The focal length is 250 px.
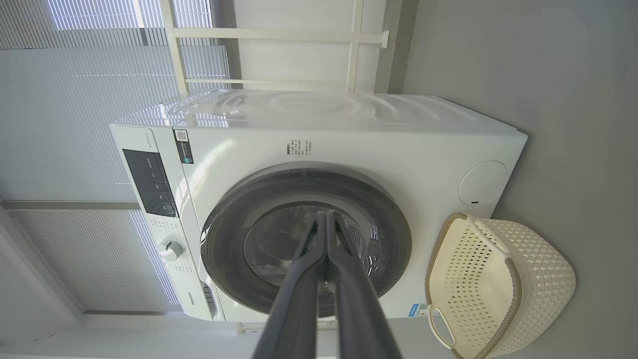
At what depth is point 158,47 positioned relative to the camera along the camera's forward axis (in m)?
1.095

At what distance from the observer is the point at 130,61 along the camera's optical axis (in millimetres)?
1115

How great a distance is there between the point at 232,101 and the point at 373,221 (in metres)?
0.433

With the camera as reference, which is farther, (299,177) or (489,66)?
(489,66)

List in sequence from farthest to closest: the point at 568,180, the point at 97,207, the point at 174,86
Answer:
1. the point at 97,207
2. the point at 174,86
3. the point at 568,180

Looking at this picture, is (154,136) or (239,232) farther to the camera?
(239,232)

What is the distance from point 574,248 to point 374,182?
1.126 ft

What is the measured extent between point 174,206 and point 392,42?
1000 mm

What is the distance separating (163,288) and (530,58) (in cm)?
233.6

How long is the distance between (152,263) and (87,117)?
3.362 ft

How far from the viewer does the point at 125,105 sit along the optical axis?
1.205 meters

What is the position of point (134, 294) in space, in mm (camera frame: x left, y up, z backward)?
(1409, -894, -1843)

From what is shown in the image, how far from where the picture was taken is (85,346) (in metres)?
1.717

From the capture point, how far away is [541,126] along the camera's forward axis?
1.478ft

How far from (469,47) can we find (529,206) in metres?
0.454

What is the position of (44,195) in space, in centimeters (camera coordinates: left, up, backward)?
(165.7, -10.8, -141.4)

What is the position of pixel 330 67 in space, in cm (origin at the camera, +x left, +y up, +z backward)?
(-5.5, 49.6, -110.4)

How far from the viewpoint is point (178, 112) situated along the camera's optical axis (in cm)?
50.3

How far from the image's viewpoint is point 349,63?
109.0 centimetres

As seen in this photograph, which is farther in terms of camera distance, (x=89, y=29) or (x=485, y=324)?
(x=89, y=29)

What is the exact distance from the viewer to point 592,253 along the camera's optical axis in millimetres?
360

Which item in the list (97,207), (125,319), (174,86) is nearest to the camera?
(174,86)

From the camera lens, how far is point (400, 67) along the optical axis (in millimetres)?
1030
